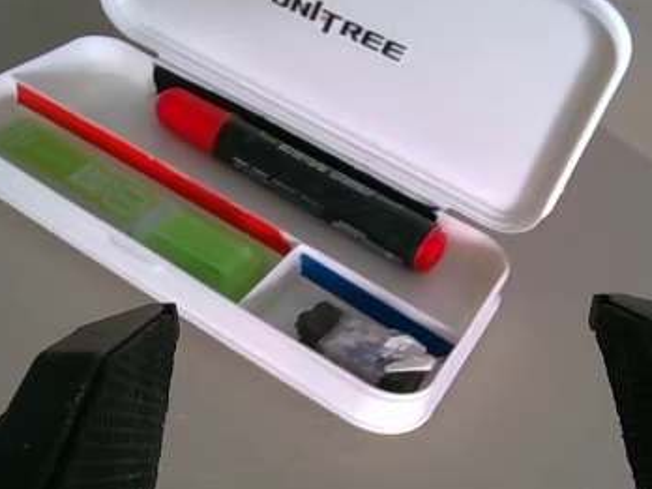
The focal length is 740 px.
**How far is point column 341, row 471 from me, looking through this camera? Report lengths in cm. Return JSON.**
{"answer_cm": 19.8}

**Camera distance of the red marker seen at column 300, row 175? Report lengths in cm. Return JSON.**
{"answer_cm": 25.9}

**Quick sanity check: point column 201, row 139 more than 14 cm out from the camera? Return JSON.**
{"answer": true}

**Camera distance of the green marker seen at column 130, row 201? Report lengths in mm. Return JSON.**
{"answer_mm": 238}

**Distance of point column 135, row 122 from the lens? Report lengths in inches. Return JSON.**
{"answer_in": 11.1}

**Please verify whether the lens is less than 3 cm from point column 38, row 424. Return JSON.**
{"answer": false}

